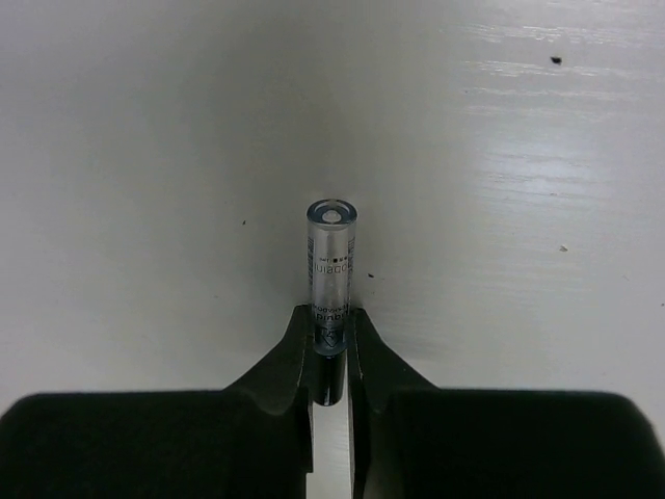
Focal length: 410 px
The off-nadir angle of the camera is 39°.
